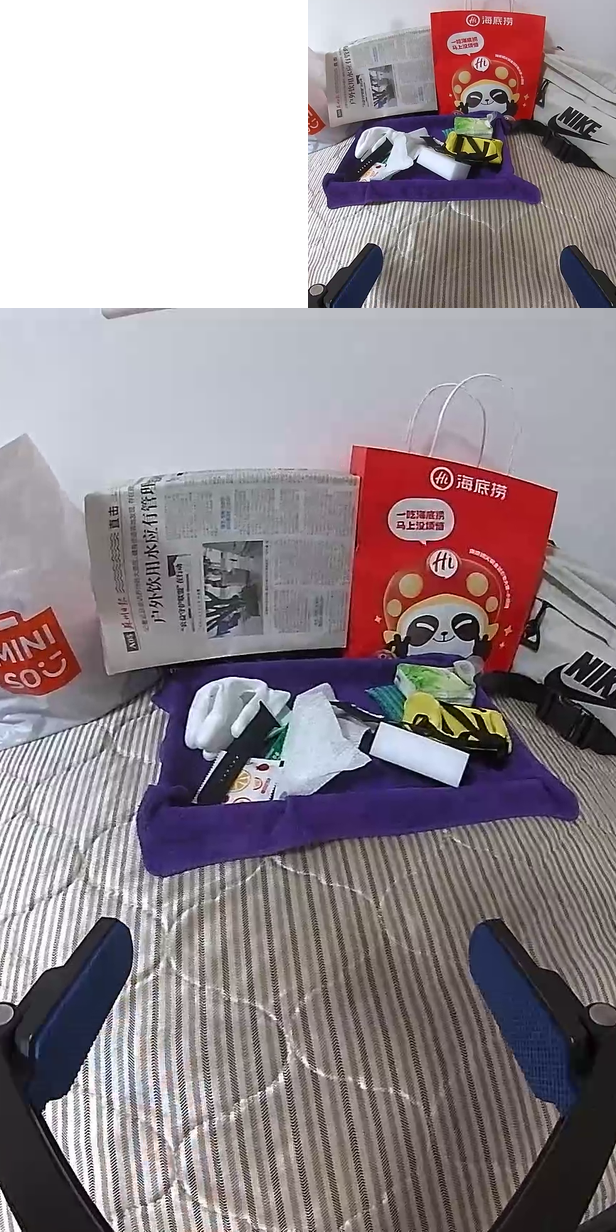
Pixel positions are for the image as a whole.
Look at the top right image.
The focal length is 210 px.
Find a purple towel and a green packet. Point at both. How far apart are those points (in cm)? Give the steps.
Purple towel: at (434, 193), depth ≈ 33.4 cm
Green packet: at (472, 127), depth ≈ 39.7 cm
Offset in the image plane ≈ 14.1 cm
Depth offset = 39.7 − 33.4 = 6.3 cm
Total distance = √(offset in the image plane² + depth offset²) = √(14.1² + 6.3²) = 15.4 cm
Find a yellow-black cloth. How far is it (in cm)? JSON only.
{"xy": [474, 148], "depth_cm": 36.8}
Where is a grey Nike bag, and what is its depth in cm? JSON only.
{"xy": [603, 118], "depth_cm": 33.4}
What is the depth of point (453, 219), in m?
0.324
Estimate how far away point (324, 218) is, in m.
0.322
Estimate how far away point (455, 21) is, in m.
0.314
